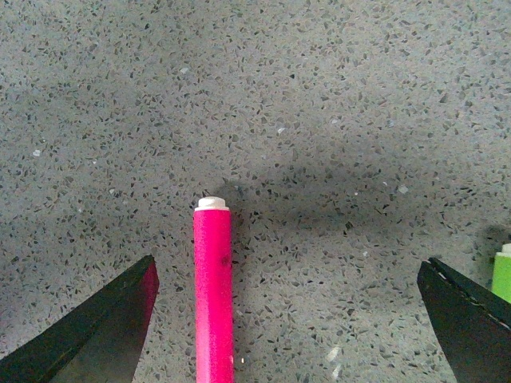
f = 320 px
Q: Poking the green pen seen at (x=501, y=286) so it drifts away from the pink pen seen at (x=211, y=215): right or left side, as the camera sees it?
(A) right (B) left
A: (B) left
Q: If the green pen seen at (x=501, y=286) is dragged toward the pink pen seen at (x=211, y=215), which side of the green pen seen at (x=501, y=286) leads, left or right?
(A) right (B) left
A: (B) left
